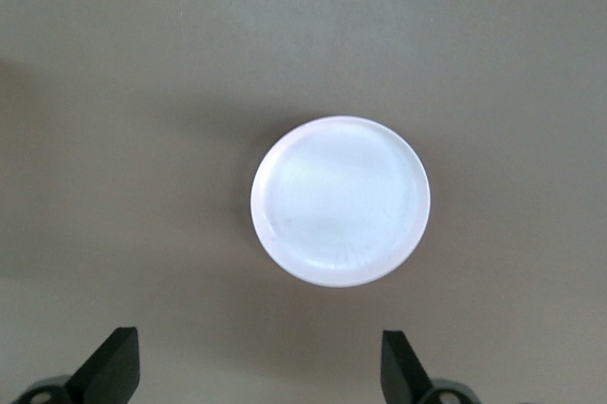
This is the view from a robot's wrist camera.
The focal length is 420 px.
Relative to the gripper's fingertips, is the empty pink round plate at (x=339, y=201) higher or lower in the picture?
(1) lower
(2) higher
2

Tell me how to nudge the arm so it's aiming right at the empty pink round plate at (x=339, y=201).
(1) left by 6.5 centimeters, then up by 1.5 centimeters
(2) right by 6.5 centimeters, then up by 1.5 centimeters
2

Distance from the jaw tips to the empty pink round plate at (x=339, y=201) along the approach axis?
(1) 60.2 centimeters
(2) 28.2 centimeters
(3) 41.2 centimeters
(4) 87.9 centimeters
2

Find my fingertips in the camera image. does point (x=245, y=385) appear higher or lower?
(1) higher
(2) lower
2

